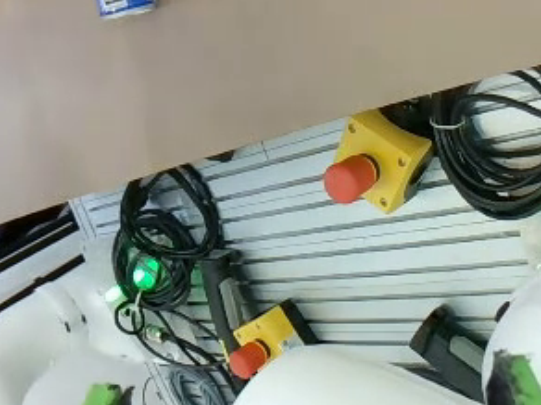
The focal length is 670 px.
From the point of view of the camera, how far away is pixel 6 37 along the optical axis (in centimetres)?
81.6

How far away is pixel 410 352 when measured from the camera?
2.470 feet

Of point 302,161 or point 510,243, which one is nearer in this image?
point 510,243

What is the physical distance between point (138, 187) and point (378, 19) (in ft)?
1.858

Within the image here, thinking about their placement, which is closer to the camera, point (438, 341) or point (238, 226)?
point (438, 341)

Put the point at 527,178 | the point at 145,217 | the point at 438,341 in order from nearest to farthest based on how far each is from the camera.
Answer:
1. the point at 527,178
2. the point at 438,341
3. the point at 145,217

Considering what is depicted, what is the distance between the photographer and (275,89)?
543 millimetres

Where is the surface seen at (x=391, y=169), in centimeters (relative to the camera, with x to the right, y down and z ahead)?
(10.7, -3.0, 58.7)

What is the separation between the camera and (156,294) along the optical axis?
973mm

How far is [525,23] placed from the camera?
38.0 cm

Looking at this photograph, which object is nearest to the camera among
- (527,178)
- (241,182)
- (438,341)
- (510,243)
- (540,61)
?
(540,61)

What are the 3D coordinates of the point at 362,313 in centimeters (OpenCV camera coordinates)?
(10.7, 13.1, 78.1)

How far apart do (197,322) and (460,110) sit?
1.816 ft

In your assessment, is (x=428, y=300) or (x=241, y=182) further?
(x=241, y=182)

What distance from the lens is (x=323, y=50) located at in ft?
1.623

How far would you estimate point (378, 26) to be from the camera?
45.3cm

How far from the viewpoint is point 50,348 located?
0.933 m

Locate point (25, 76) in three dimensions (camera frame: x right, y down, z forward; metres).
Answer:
(-0.316, -0.160, 0.816)

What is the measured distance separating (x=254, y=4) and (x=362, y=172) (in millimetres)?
173

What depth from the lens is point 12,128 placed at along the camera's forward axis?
901 millimetres

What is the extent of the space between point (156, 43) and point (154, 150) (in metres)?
0.120

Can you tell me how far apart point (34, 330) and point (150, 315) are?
18.3 centimetres

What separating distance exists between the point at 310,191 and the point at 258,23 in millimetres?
271
